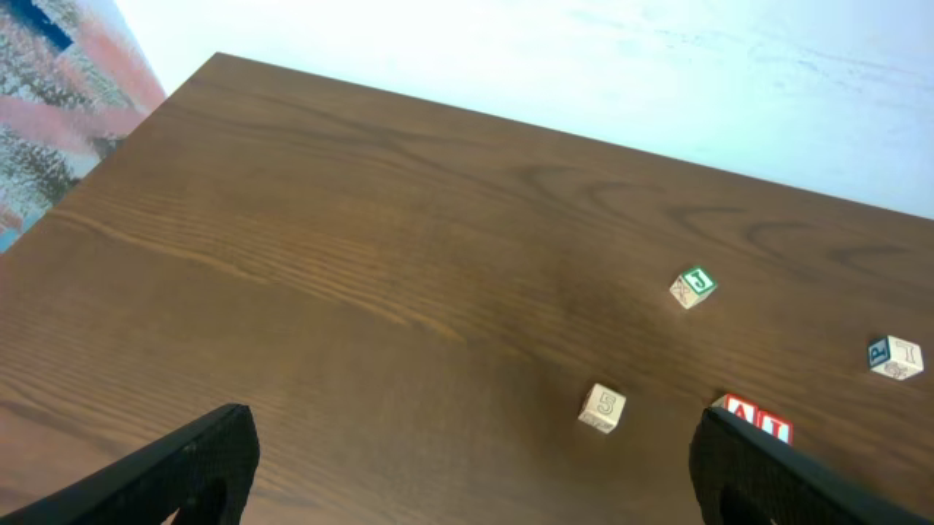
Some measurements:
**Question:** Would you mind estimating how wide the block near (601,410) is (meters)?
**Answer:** The block near (601,410): about 0.033 meters.

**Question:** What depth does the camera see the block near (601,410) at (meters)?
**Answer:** The camera is 0.424 meters from the block near (601,410).

